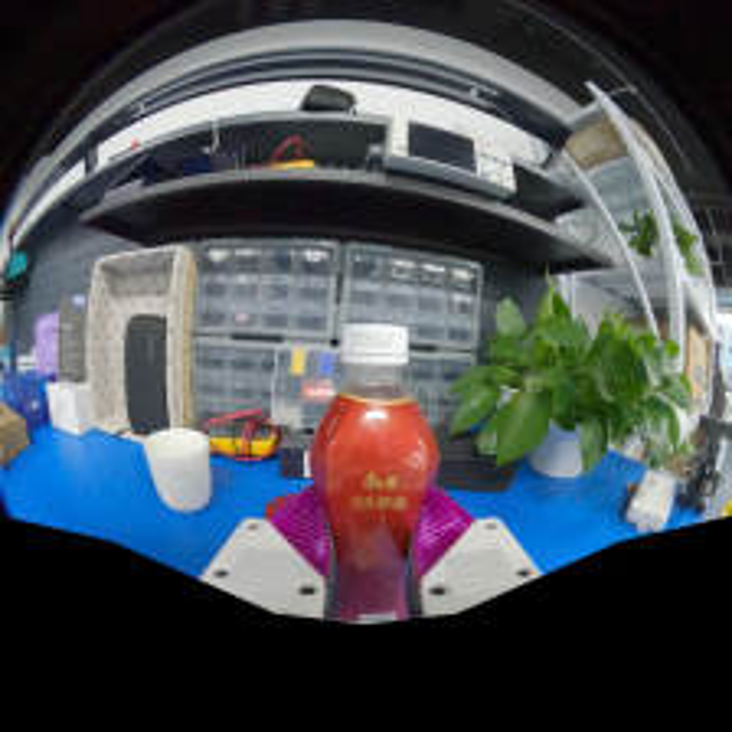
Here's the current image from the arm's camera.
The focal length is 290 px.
Which one is closer up, the point at [246, 501] or the point at [331, 191]? the point at [246, 501]
From the camera, how far is the point at [168, 459]? approx. 22.9 cm
How far away from the viewer does the point at [223, 498] sit? approx. 30.9 cm
What distance is the point at [259, 580] from the camera at? approx. 5.8 cm
